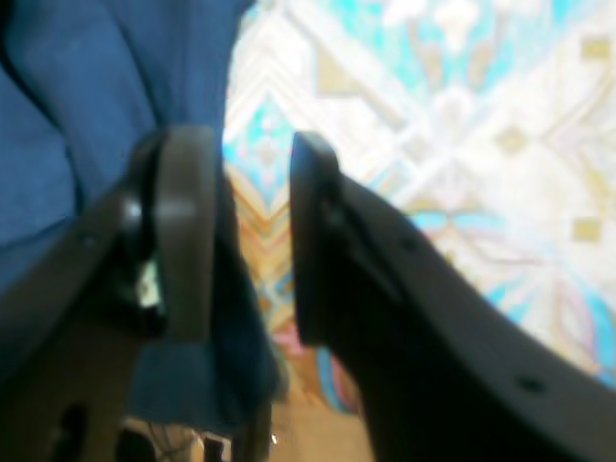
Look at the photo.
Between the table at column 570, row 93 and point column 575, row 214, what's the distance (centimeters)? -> 3.6 centimetres.
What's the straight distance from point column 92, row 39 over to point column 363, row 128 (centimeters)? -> 11.4 centimetres.
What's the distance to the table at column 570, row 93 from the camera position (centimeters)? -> 15.9 centimetres.
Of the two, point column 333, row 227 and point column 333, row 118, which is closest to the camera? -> Point column 333, row 227.
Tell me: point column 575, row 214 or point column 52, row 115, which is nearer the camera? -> Point column 575, row 214.
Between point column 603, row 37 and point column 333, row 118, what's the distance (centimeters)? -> 8.2 centimetres.
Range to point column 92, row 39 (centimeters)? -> 18.8 centimetres.
